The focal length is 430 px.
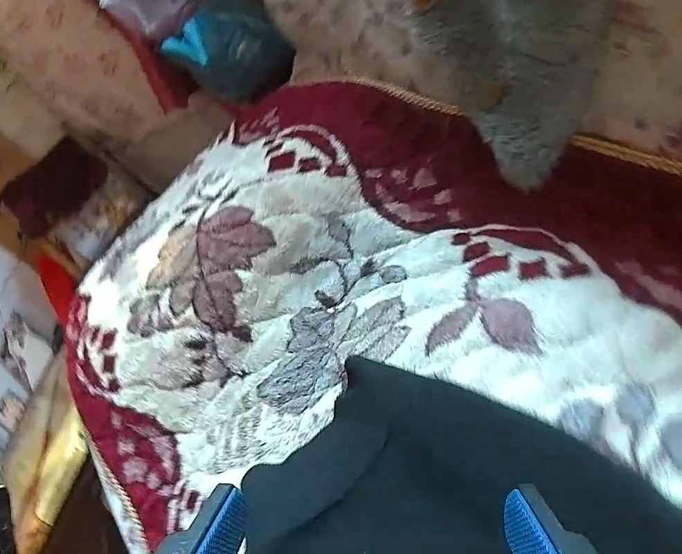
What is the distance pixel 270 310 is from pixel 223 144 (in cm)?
32.4

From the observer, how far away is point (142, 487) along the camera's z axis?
34.0 centimetres

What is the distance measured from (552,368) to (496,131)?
0.663 feet

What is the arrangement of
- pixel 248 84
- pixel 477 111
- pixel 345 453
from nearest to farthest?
pixel 345 453 → pixel 477 111 → pixel 248 84

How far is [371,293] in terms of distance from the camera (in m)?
0.348

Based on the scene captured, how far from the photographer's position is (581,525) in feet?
0.358

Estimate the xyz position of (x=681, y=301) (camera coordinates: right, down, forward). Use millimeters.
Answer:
(183, 1, 180)

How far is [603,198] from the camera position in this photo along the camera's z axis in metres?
0.260

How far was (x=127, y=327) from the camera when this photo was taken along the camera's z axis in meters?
0.411

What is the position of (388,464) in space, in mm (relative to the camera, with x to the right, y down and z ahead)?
(20, 81, 172)

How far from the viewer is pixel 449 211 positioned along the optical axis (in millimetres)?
370

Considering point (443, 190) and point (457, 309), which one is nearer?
point (457, 309)

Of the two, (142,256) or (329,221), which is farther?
(142,256)

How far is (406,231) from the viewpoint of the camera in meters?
0.382

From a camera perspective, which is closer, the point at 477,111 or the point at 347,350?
the point at 347,350

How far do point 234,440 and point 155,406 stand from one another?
123mm

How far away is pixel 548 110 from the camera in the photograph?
0.875 feet

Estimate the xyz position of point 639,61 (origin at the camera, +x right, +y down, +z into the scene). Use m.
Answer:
(0.189, -0.161, 0.211)

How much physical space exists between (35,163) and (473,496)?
61.67 inches

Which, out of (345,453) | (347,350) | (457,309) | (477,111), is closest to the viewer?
(345,453)

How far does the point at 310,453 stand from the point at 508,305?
5.82 inches

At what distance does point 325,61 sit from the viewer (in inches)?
23.89

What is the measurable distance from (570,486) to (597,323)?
10.8cm
